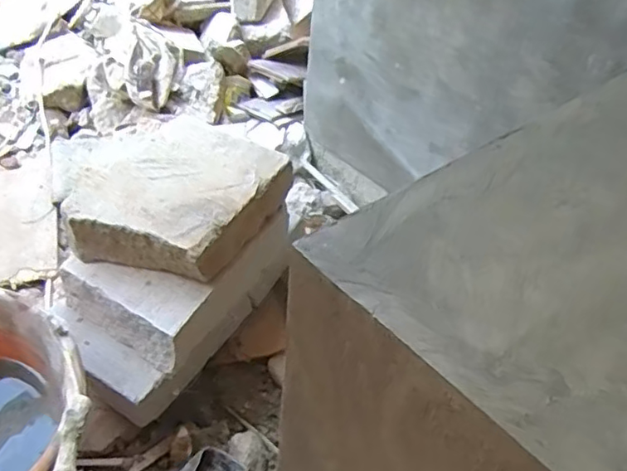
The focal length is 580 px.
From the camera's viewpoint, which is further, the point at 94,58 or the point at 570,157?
the point at 94,58

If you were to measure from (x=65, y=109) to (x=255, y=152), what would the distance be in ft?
1.859

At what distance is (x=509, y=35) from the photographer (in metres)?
0.728

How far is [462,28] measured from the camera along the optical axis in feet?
2.550

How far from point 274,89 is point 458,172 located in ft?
3.421

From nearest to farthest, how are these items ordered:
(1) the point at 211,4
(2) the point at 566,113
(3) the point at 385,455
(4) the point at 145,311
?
1. (3) the point at 385,455
2. (2) the point at 566,113
3. (4) the point at 145,311
4. (1) the point at 211,4

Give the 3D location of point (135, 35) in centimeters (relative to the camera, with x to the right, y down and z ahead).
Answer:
(-35.0, -39.4, 114.7)

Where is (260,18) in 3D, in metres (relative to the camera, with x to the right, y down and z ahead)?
(-0.115, -0.467, 1.255)

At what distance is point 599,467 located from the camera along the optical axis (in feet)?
0.487

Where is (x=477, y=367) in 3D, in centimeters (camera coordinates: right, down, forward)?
(4.7, 3.8, 16.9)

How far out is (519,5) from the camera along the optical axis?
70.0cm

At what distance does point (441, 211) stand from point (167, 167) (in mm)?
633

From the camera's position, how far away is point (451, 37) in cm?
79.5

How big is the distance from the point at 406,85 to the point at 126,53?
58.0 cm

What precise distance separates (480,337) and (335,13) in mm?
864

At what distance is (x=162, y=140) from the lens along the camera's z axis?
84.1cm

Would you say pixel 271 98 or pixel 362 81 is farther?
pixel 271 98

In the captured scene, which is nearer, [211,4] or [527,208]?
[527,208]

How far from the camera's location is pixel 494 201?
22.9cm

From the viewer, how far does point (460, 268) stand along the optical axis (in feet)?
0.656

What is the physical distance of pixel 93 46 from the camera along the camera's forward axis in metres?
1.243

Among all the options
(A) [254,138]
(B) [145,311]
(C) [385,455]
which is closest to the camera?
(C) [385,455]

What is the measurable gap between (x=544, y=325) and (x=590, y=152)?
11.4cm
